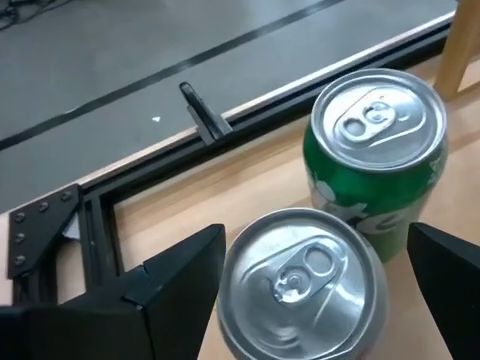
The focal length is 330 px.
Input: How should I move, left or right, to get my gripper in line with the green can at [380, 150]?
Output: right
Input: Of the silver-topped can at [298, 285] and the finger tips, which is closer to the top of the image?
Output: the finger tips
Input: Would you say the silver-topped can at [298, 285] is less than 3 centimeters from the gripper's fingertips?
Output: yes
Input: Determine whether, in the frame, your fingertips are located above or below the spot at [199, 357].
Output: above
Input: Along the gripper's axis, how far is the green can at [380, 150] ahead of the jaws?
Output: 24 millimeters
